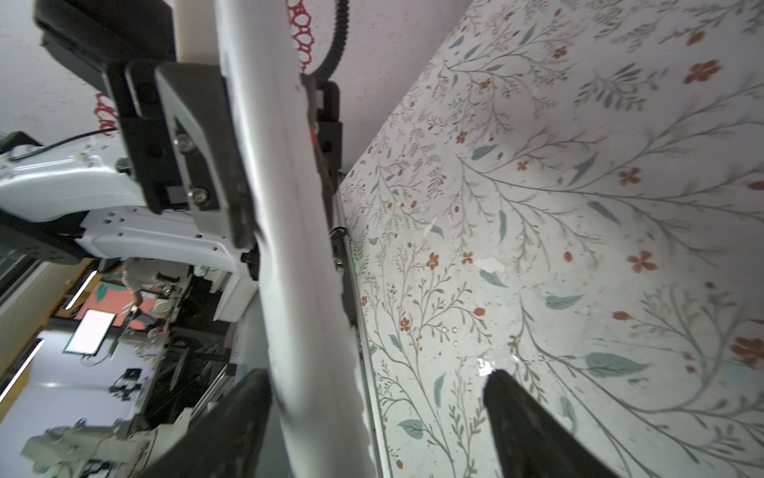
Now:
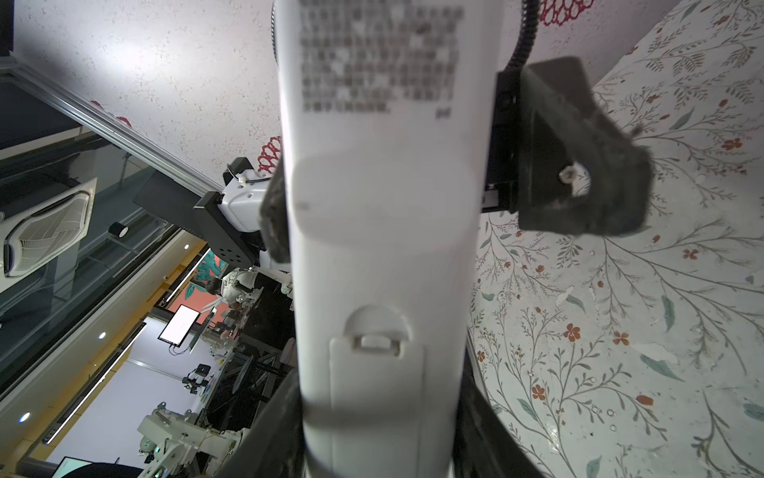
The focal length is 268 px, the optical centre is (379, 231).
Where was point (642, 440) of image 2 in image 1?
[474, 349]
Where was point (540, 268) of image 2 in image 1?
[414, 203]
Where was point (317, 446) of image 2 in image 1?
moved
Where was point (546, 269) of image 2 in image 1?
[418, 203]
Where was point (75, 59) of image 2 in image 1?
out of view
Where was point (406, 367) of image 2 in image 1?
moved
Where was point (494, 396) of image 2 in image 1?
[372, 337]
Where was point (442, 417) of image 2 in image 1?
moved
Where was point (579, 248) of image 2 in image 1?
[444, 177]
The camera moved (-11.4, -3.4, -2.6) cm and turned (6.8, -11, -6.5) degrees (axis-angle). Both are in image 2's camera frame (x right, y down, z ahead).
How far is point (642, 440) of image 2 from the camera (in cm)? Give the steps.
Same point in image 1: (474, 349)
Lens distortion: small, but non-square pixels can throw off triangulation
Depth ≈ 23.4 cm
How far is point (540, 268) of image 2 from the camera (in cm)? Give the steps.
Same point in image 1: (414, 203)
Lens distortion: small
Corrected for the turn = (414, 203) rotated by (-6.8, 11, 6.5) degrees = (469, 242)
Parallax in x = 469 − 540 = -71 px
Pixels from centre = 469 − 379 = 90 px
Depth = (focal length × move right − pixels from centre × move ahead) ÷ parallax = (268 × (-11.4) − 90 × (-2.6)) ÷ (-71) = (-3055.2 − (-234)) ÷ (-71) = -2821.2 ÷ (-71) = 39.7 cm
